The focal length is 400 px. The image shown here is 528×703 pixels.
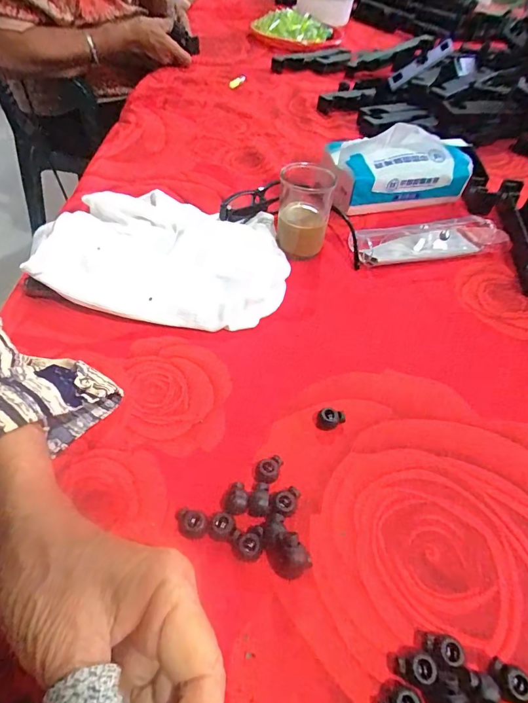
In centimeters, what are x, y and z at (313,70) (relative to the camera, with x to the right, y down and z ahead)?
(9.5, -54.1, 77.2)

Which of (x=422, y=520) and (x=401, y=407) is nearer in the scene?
(x=422, y=520)

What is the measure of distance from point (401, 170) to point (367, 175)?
45 mm

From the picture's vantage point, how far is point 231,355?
0.328 meters

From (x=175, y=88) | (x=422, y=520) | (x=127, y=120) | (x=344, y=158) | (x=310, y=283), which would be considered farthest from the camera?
(x=175, y=88)

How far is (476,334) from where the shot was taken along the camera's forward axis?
350mm

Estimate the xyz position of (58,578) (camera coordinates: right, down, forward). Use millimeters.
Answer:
(-82, 90, 160)

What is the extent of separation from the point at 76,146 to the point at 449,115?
74.1cm

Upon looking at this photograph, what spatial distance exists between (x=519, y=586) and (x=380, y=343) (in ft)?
0.614

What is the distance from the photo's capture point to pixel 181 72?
29.91 inches

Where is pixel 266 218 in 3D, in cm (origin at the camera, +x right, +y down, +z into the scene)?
(0.2, -14.0, 42.2)

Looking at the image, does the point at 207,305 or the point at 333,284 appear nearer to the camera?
the point at 207,305

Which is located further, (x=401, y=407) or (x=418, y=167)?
(x=418, y=167)

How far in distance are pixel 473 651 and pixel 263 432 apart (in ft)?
0.544

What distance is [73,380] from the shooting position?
273mm

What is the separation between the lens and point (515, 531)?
0.247m

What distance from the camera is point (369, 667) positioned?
204 mm

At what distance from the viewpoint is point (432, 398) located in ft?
1.009

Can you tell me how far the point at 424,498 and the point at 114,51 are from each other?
3.007 feet

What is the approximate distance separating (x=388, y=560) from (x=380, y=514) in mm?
26

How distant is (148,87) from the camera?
2.305 ft

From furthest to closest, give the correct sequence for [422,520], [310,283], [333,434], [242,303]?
1. [310,283]
2. [242,303]
3. [333,434]
4. [422,520]

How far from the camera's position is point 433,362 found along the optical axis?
1.084ft
